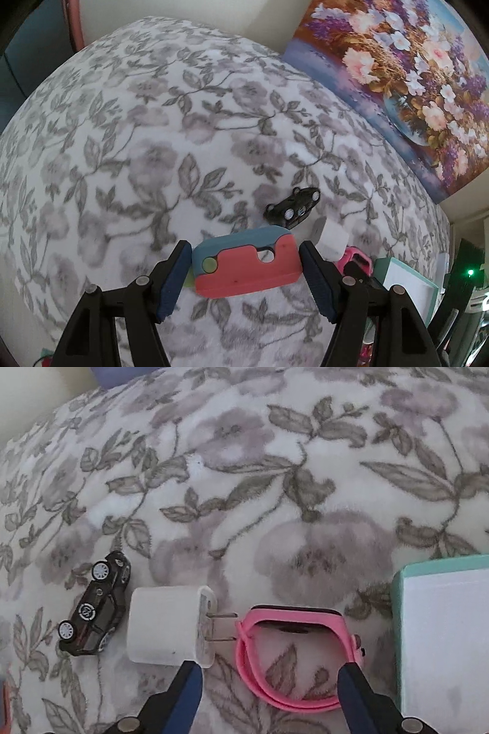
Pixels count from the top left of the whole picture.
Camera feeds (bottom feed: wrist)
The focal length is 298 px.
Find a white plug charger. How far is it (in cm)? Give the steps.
Position in the image: (165, 628)
Endpoints: (168, 666), (174, 586)
Size in pixels = √((174 − 168)² + (666 − 586)²) = 80 px
Actual size ≈ 4.0 cm
Depth = focal length × actual size / size in pixels = 298 × 4.0 / 80 = 14.9 cm
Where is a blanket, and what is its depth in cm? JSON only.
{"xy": [310, 466], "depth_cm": 17.7}
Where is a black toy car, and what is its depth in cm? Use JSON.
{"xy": [97, 606], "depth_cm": 15.2}
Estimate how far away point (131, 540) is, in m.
0.193
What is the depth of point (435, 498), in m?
0.152
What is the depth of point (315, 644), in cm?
14.6
